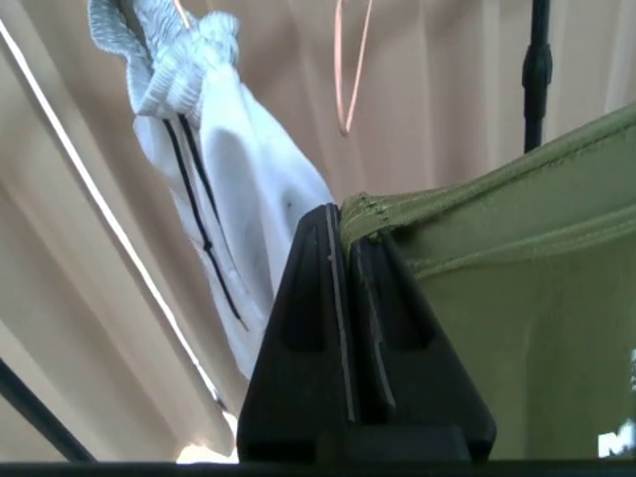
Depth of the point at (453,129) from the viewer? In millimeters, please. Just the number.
784
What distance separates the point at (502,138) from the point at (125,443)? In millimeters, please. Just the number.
949
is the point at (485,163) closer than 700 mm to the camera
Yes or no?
No
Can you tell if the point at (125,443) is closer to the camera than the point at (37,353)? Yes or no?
No
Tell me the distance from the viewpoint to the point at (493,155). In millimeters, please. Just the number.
858
